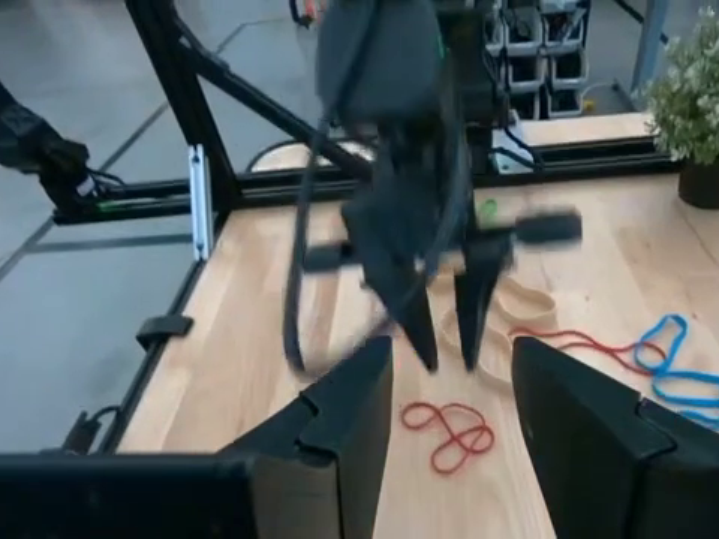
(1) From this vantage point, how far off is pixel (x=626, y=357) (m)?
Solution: ~0.425 m
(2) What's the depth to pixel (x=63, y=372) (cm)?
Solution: ~170.4 cm
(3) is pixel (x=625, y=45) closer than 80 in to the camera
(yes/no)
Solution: no
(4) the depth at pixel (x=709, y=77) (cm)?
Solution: ~45.0 cm
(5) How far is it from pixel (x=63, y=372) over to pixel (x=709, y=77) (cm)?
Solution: ~190.8 cm
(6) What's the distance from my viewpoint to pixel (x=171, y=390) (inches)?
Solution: ~19.7 in
